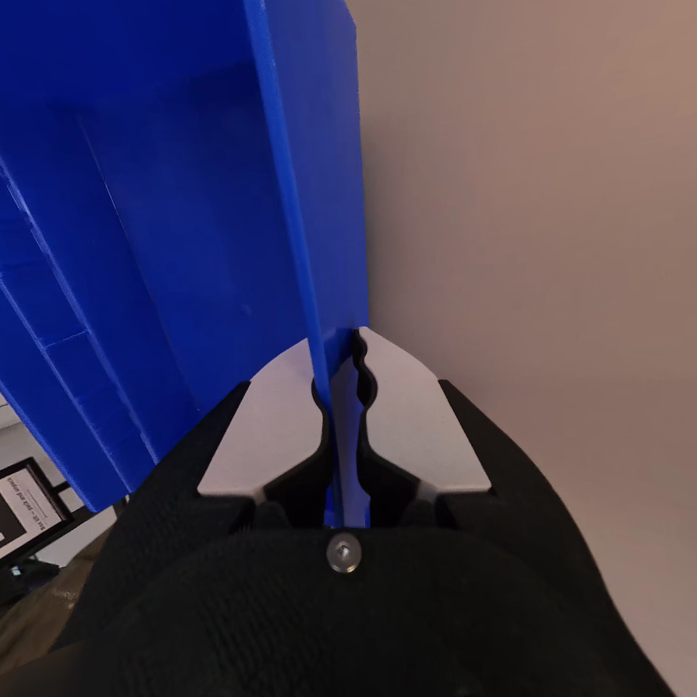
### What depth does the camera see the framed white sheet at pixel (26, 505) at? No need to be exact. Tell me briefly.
Its depth is about 85 centimetres.

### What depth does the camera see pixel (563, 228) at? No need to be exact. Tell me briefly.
Its depth is about 15 centimetres.

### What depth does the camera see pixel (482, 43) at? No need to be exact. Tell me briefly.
Its depth is about 14 centimetres.

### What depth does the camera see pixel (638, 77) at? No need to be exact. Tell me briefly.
Its depth is about 12 centimetres.

